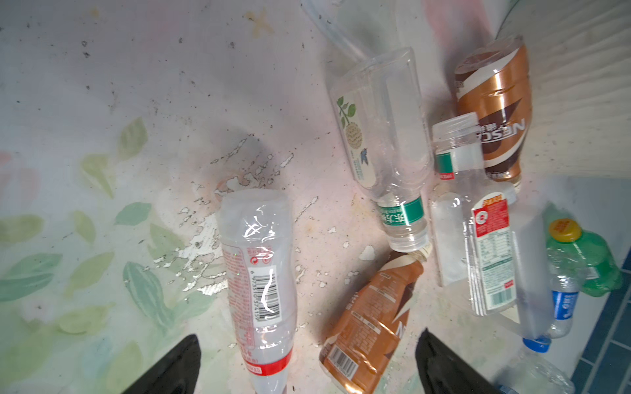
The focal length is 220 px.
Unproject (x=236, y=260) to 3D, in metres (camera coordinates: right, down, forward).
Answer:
(-0.051, 0.030, 0.158)

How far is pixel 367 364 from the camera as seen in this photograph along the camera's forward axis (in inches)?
7.55

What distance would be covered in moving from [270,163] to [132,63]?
0.120 m

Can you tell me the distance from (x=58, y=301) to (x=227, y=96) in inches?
7.91

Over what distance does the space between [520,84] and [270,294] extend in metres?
0.288

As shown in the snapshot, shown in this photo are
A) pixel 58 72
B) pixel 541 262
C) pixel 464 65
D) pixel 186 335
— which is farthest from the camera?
pixel 541 262

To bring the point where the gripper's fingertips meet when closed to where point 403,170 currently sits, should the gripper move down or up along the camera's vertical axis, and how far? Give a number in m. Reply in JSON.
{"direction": "up", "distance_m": 0.087}

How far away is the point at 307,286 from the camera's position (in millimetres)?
235

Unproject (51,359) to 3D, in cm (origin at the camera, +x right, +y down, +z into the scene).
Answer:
(-20.4, 10.6, 17.5)

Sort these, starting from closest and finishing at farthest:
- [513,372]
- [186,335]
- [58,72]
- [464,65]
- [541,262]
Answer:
[58,72]
[186,335]
[464,65]
[541,262]
[513,372]

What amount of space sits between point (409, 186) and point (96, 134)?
24.9 centimetres

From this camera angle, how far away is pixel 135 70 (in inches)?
6.48

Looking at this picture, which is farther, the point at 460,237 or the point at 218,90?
the point at 460,237

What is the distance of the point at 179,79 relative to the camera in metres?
0.174

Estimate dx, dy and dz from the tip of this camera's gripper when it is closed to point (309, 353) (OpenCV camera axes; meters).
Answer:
(0.004, 0.094, 0.154)

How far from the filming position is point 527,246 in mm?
260

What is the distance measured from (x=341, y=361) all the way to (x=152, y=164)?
0.223 meters

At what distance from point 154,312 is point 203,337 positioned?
48 millimetres

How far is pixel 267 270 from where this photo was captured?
16.1 centimetres

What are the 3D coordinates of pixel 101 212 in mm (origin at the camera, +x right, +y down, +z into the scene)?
(-159, -3, 171)

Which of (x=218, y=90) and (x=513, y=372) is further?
(x=513, y=372)

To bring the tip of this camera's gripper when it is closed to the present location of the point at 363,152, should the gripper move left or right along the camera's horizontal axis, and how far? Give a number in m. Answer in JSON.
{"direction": "right", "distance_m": 0.050}

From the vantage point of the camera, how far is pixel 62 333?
0.175m

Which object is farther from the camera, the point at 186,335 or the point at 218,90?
the point at 186,335

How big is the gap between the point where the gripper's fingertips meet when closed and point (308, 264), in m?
0.138

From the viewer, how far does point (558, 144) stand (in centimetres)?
23.9

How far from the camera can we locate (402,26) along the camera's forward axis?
0.227 meters
